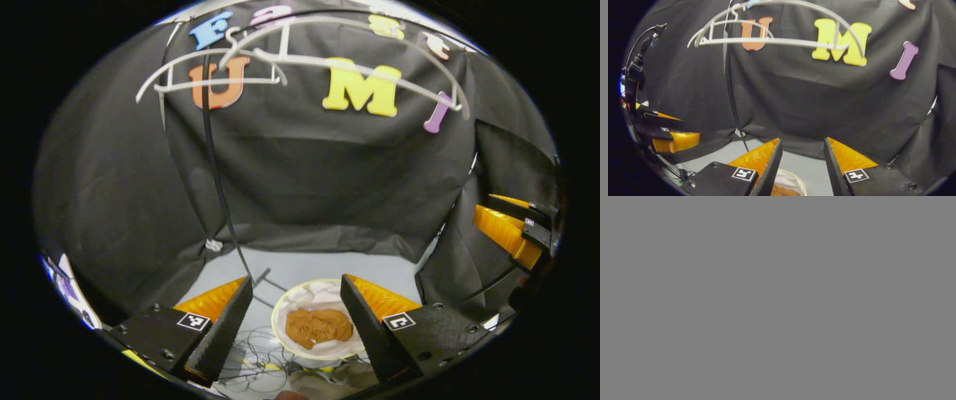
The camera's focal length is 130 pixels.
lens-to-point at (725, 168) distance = 73 millimetres
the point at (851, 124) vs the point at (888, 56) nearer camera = the point at (888, 56)
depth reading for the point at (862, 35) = 547 millimetres
